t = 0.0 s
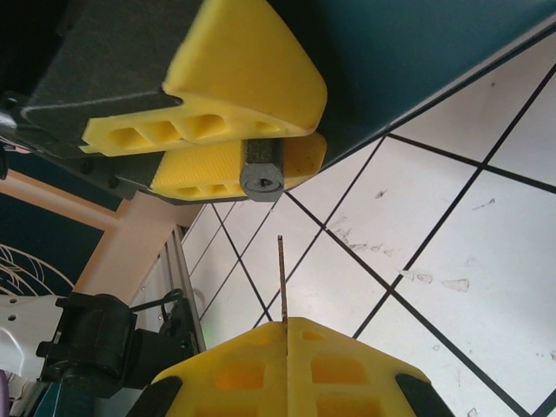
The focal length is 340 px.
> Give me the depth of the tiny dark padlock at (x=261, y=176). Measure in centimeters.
9.6 cm
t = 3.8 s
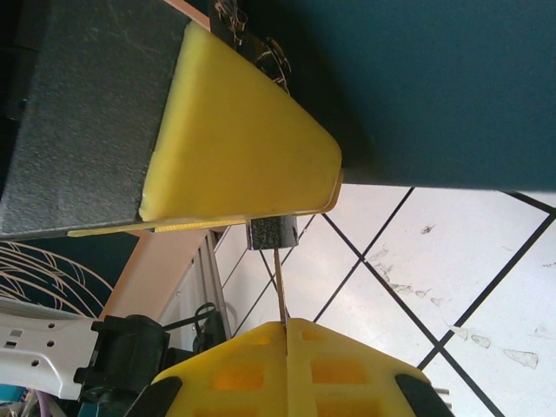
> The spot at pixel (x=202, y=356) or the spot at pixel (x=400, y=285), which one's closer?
the spot at pixel (x=202, y=356)
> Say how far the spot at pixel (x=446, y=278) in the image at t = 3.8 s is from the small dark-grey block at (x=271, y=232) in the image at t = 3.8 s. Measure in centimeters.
18.4 cm
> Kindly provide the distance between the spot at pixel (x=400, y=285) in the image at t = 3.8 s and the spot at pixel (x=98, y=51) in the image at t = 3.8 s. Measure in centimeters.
23.9 cm
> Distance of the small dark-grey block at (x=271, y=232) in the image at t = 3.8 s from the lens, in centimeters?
7.9 cm
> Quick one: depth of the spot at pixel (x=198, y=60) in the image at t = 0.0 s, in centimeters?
7.1 cm
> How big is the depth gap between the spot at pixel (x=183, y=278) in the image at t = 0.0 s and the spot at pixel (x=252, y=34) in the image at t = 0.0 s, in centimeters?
45.1 cm
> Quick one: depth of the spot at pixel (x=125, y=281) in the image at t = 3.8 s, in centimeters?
67.4 cm
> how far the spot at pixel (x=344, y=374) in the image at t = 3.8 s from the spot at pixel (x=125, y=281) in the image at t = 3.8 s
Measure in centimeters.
68.7 cm
